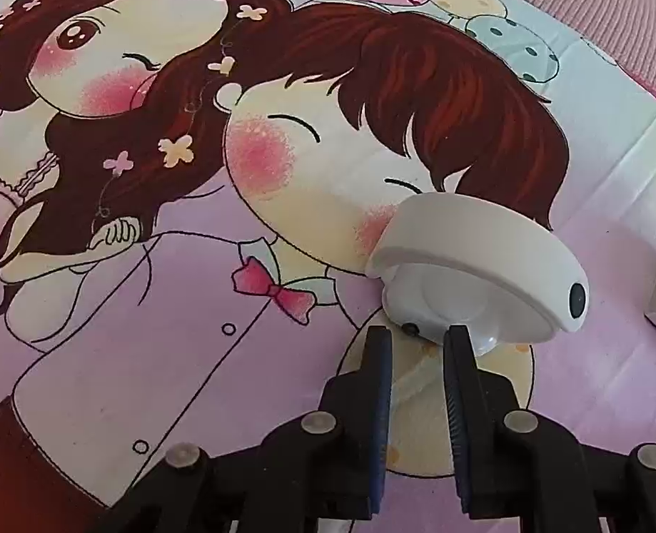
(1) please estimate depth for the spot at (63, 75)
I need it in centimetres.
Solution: 14.5 cm or so.
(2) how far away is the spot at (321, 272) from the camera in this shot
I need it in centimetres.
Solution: 13.5 cm or so.
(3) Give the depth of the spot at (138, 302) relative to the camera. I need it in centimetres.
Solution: Depth: 12.2 cm.
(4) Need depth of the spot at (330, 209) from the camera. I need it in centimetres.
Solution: Around 14.3 cm.
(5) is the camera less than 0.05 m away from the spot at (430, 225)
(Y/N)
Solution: N
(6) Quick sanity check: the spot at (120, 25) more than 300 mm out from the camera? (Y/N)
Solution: N
